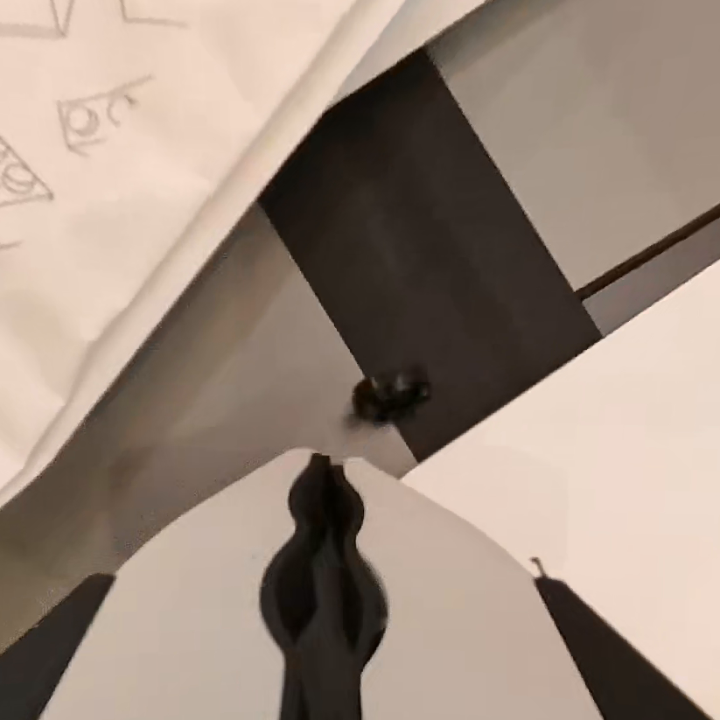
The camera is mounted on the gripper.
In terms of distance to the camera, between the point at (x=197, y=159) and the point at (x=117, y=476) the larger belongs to the point at (x=117, y=476).
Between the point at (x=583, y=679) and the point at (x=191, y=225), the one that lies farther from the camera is the point at (x=191, y=225).
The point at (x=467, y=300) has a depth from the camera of 0.158 meters.
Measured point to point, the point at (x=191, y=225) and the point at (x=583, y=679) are 0.086 meters apart.
